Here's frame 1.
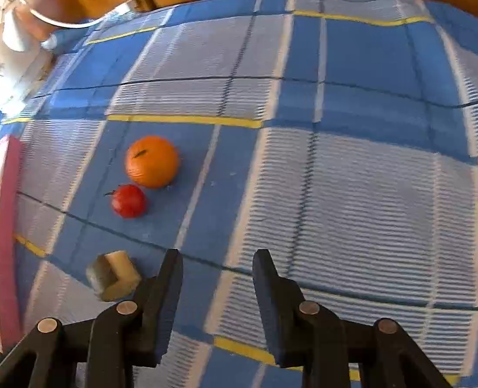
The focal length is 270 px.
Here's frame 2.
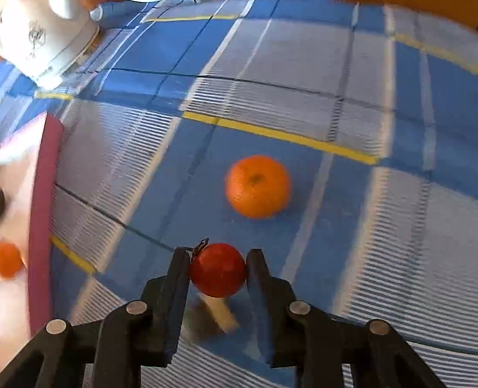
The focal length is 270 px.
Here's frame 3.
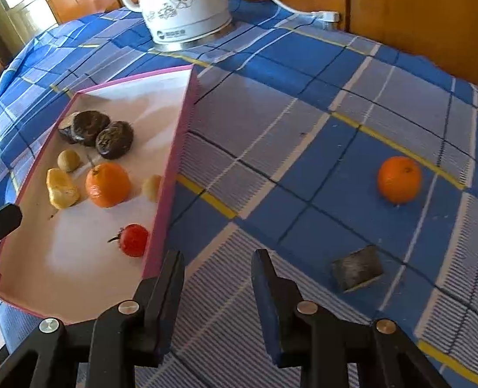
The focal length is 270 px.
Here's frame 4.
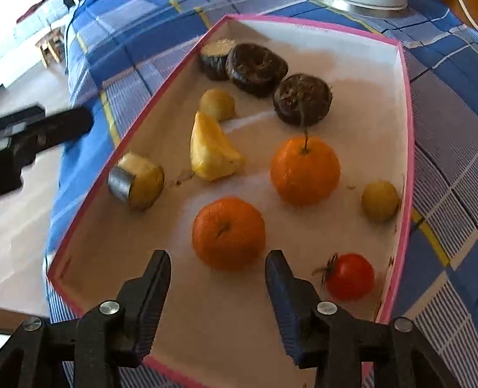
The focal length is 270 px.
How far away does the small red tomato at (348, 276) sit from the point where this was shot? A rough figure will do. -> 12 centimetres.
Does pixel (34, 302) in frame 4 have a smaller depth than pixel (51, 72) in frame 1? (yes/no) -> No.
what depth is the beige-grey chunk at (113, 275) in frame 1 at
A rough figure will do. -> 15 centimetres.
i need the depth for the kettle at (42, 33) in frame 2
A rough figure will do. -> 25 centimetres.
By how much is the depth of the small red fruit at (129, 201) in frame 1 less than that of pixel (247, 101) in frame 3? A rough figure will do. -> 11 centimetres.
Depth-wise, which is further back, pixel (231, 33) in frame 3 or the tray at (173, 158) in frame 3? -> Pixel (231, 33) in frame 3.
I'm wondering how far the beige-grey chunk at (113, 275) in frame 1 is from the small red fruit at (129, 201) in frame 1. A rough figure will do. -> 6 centimetres.
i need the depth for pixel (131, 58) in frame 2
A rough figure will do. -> 29 centimetres.
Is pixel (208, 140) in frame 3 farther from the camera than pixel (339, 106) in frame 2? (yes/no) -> Yes.
